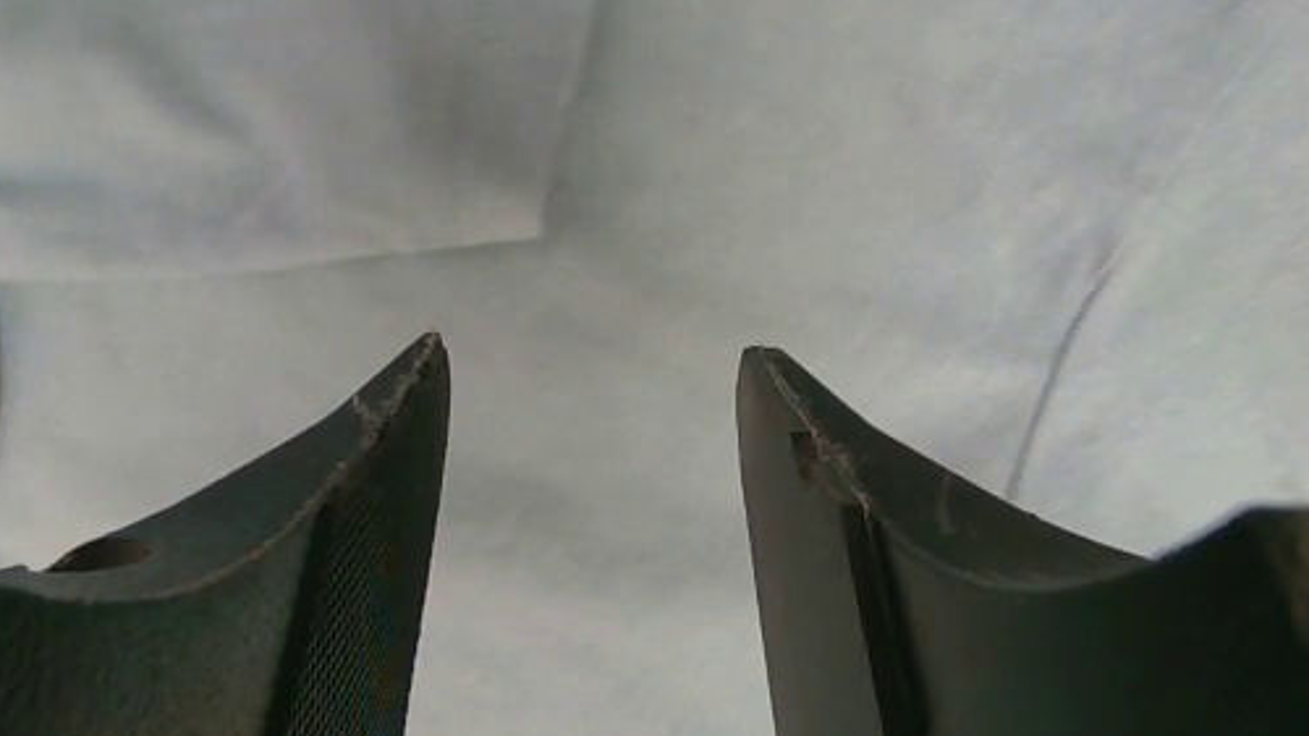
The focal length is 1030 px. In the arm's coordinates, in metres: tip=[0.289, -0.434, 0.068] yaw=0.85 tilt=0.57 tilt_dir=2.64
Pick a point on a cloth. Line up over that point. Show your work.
Cloth: pixel (1014, 77)
Spot straight below the gripper: (638, 247)
Offset right in the image ≈ 0.065 m
Offset up in the image ≈ 0.035 m
Image right, in the arm's axes = (cos(yaw), sin(yaw)) = (cos(0.85), sin(0.85)) = (0.660, 0.751)
Image up, in the arm's axes = (-sin(yaw), cos(yaw)) = (-0.751, 0.660)
Move = offset right * image right + offset up * image up = 0.065 * (0.660, 0.751) + 0.035 * (-0.751, 0.660) = (0.017, 0.072) m
Goal = tip + move = (0.289, -0.434) + (0.017, 0.072) = (0.306, -0.362) m
Distance to move = sqrt(0.017^2 + 0.072^2) = 0.074 m
Lined up before moving (within 0.02 m)? 0.074 >= 0.02, so no
